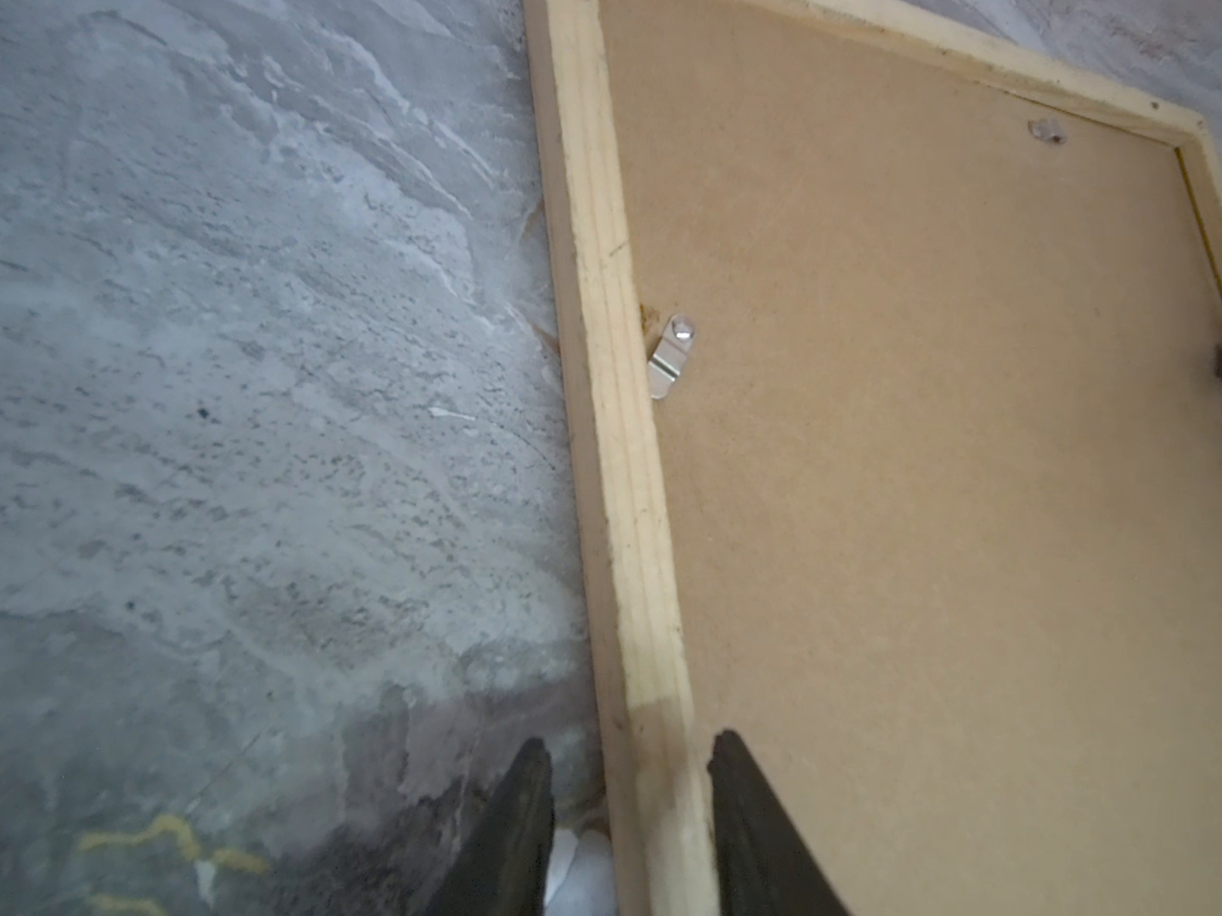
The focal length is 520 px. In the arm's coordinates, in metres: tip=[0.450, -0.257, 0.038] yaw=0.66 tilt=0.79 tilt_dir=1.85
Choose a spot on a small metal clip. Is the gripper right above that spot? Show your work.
Small metal clip: pixel (668, 361)
Spot straight below the gripper: (598, 747)
Error right in the picture ≈ 0.017 m
Error up in the picture ≈ 0.084 m
Picture right, in the arm's axes = (cos(yaw), sin(yaw)) = (cos(0.66), sin(0.66)) = (0.790, 0.613)
Picture up, in the arm's axes = (-sin(yaw), cos(yaw)) = (-0.613, 0.790)
Move = error right × picture right + error up × picture up = 0.017 × (0.790, 0.613) + 0.084 × (-0.613, 0.790) = (-0.038, 0.077) m
Target = tip + move = (0.450, -0.257) + (-0.038, 0.077) = (0.412, -0.180) m
Length of the move = √((-0.038)² + 0.077²) = 0.086 m
Lined up (within 0.02 m)? 0.086 ≥ 0.02, so no
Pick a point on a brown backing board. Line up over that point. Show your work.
Brown backing board: pixel (1003, 634)
Spot straight below the gripper: (598, 747)
Error right in the picture ≈ 0.130 m
Error up in the picture ≈ 0.019 m
Picture right, in the arm's axes = (cos(yaw), sin(yaw)) = (cos(0.66), sin(0.66)) = (0.790, 0.613)
Picture up, in the arm's axes = (-sin(yaw), cos(yaw)) = (-0.613, 0.790)
Move = error right × picture right + error up × picture up = 0.130 × (0.790, 0.613) + 0.019 × (-0.613, 0.790) = (0.091, 0.095) m
Target = tip + move = (0.450, -0.257) + (0.091, 0.095) = (0.541, -0.162) m
Length of the move = √(0.091² + 0.095²) = 0.132 m
Lined up before the move (within 0.02 m)? 0.132 ≥ 0.02, so no
